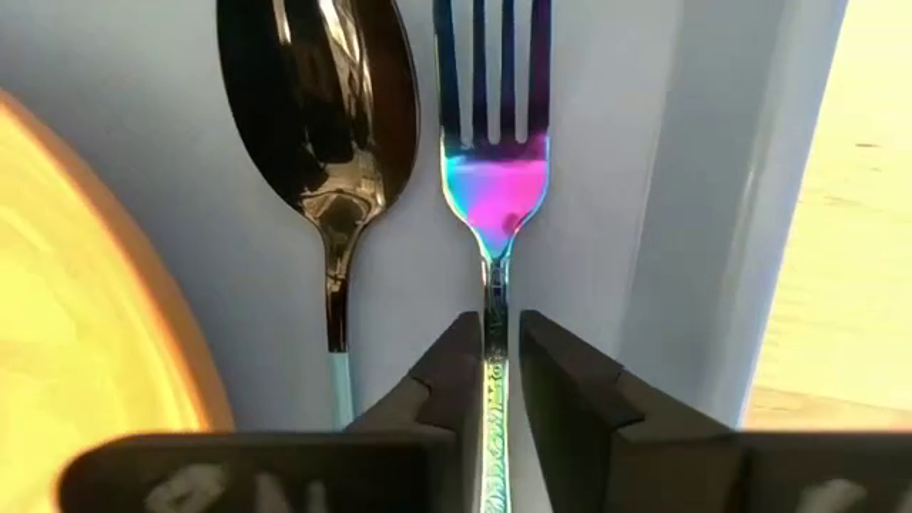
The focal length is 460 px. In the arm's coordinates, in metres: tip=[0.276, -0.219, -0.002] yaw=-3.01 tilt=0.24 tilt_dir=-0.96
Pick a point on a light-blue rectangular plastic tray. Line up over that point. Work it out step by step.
Light-blue rectangular plastic tray: pixel (599, 143)
Where the gripper would land: (499, 333)
Error right in the picture ≈ 0.023 m
Error up in the picture ≈ 0.044 m
Picture right, in the arm's axes = (cos(yaw), sin(yaw)) = (cos(-3.01), sin(-3.01)) = (-0.991, -0.131)
Picture up, in the arm's axes = (-sin(yaw), cos(yaw)) = (0.131, -0.991)
Move = error right · picture right + error up · picture up = 0.023 · (-0.991, -0.131) + 0.044 · (0.131, -0.991) = (-0.017, -0.047) m
Goal = tip + move = (0.276, -0.219) + (-0.017, -0.047) = (0.259, -0.266) m
Distance to move = √((-0.017)² + (-0.047)²) = 0.050 m
Lined up already (within 0.02 m)? 0.050 ≥ 0.02, so no
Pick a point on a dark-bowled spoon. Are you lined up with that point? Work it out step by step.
Dark-bowled spoon: pixel (321, 130)
Where the gripper would land: (499, 333)
Error right in the picture ≈ -0.039 m
Error up in the picture ≈ 0.047 m
Picture right, in the arm's axes = (cos(yaw), sin(yaw)) = (cos(-3.01), sin(-3.01)) = (-0.991, -0.131)
Picture up, in the arm's axes = (-sin(yaw), cos(yaw)) = (0.131, -0.991)
Move = error right · picture right + error up · picture up = -0.039 · (-0.991, -0.131) + 0.047 · (0.131, -0.991) = (0.045, -0.041) m
Goal = tip + move = (0.276, -0.219) + (0.045, -0.041) = (0.321, -0.260) m
Distance to move = √(0.045² + (-0.041)²) = 0.061 m
Lined up (within 0.02 m)? 0.061 ≥ 0.02, so no
